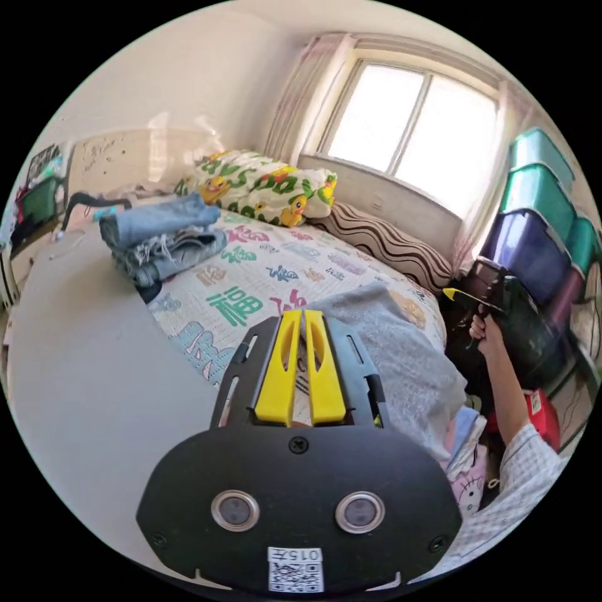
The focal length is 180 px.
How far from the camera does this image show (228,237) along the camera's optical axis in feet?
2.152

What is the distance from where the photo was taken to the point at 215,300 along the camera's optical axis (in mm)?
383

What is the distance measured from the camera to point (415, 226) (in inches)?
48.56

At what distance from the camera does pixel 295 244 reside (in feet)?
2.684

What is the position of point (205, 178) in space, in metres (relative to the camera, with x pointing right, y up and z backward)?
(-0.711, 0.939, -0.967)

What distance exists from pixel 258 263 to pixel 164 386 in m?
0.454

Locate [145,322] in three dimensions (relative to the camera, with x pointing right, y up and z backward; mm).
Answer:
(-310, -32, -260)

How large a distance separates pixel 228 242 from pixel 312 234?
0.606 metres

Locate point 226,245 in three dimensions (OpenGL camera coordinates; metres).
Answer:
(-0.263, 0.210, -0.553)

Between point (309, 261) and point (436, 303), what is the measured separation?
2.670 ft

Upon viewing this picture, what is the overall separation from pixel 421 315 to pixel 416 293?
0.221 metres

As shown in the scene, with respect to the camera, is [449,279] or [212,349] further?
[449,279]

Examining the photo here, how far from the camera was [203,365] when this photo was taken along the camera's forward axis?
0.847 feet

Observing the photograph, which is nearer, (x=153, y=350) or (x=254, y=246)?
(x=153, y=350)

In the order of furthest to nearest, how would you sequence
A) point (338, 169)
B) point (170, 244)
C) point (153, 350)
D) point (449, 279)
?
point (338, 169)
point (449, 279)
point (170, 244)
point (153, 350)

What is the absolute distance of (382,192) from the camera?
4.249 feet

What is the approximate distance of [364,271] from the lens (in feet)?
2.682

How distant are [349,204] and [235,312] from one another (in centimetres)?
159.2

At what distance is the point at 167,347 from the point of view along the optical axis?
24.2 cm

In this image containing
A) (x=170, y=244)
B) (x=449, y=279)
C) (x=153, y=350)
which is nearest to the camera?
(x=153, y=350)

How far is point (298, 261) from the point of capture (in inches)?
25.92

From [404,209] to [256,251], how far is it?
1382 mm

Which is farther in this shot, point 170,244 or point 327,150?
point 327,150
